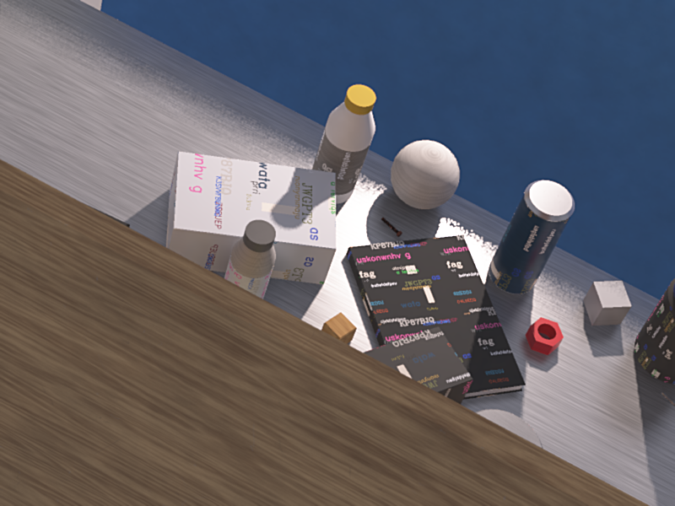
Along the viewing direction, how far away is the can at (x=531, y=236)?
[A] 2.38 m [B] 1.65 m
[B]
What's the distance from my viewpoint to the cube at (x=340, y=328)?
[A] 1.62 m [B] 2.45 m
[A]
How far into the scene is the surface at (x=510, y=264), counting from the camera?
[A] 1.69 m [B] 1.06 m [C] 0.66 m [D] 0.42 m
[A]
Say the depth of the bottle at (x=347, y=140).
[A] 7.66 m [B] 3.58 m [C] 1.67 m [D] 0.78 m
[C]
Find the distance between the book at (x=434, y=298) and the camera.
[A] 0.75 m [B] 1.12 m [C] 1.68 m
[C]
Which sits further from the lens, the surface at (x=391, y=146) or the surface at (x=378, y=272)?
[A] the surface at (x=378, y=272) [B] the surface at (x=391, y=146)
[B]
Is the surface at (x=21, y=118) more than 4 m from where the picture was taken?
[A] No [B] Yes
[A]
